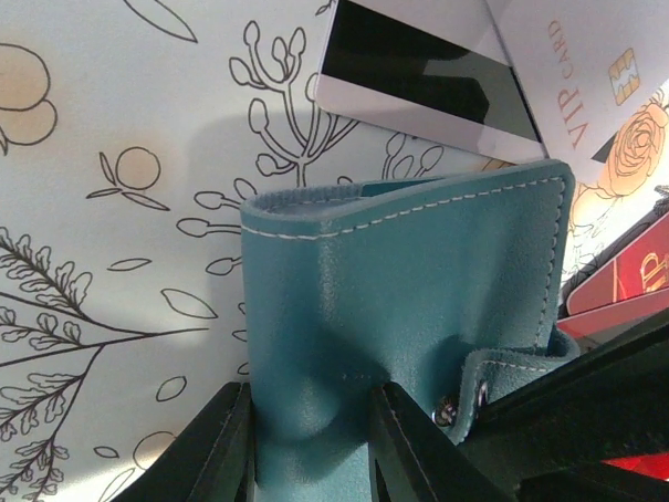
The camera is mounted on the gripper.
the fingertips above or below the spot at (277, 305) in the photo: Below.
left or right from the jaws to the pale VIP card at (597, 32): Right.
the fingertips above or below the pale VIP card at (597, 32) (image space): Below.
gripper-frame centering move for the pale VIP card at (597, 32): 6.3 centimeters to the right / 6.8 centimeters up.
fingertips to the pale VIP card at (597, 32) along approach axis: 4.5 centimeters.
